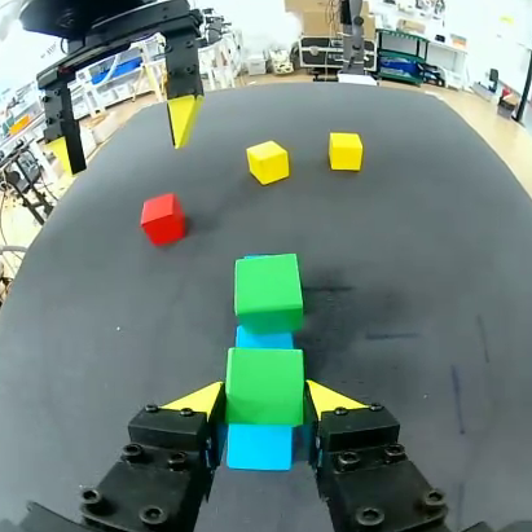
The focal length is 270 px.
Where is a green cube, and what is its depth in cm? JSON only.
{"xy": [263, 382], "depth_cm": 9.8}
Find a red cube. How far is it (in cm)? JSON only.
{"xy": [163, 218], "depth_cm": 20.7}
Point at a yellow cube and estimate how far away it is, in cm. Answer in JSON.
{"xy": [267, 158], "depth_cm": 23.5}
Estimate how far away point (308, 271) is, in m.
0.197
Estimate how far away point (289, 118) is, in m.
0.339
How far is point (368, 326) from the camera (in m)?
0.169
